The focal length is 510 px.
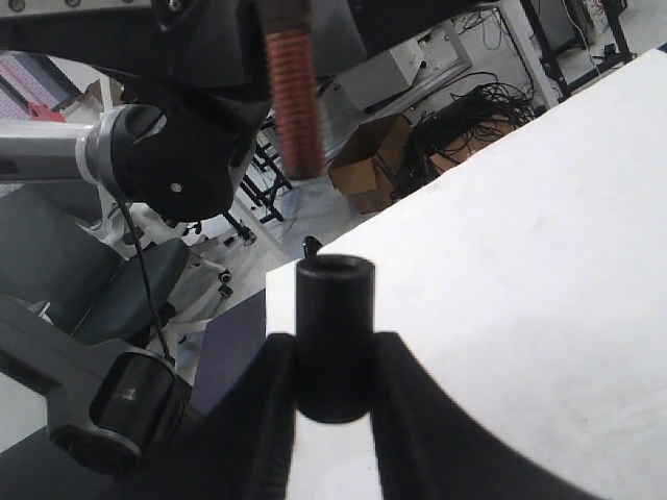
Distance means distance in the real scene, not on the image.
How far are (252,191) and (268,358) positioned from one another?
2.822 m

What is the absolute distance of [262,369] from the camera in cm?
9.6

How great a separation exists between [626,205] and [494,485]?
0.482 meters

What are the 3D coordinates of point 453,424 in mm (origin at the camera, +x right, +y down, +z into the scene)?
(18, 30, 79)

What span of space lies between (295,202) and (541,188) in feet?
7.702

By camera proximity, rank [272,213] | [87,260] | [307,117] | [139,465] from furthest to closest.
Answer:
[272,213] → [87,260] → [139,465] → [307,117]

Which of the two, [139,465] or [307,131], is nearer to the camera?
[307,131]

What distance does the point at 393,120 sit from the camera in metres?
2.229

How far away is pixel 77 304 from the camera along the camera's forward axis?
2.197 m

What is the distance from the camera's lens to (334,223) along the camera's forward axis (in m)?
2.399

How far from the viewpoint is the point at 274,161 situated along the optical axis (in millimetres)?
3279

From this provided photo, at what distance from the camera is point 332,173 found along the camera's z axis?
7.181 feet

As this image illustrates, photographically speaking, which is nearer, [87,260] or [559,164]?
[559,164]

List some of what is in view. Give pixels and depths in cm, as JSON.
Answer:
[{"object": "sleeve", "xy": [335, 296], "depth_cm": 10.3}]

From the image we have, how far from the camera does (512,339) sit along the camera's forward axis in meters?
0.440

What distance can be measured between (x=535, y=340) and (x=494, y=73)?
2419 mm

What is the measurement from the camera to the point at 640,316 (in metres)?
0.388

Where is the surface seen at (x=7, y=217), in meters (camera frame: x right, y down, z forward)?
(-1.418, -0.042, 2.230)
